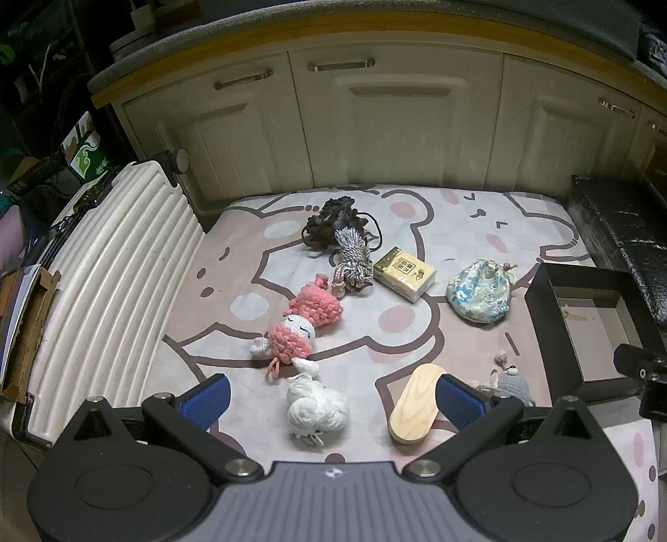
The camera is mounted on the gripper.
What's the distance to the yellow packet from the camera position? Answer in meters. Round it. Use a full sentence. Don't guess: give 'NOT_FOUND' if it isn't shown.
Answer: The depth at the yellow packet is 0.40 m.
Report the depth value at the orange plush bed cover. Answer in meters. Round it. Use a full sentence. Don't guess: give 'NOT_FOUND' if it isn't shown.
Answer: NOT_FOUND
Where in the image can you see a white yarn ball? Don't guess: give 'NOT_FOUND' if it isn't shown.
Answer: column 316, row 411
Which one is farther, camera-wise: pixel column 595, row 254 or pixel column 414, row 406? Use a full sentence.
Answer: Depth comparison of pixel column 595, row 254 and pixel column 414, row 406: the farther is pixel column 595, row 254.
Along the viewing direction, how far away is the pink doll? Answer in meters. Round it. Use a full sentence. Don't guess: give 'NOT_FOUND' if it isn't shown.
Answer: In this image, the depth of the pink doll is roughly 0.35 m.
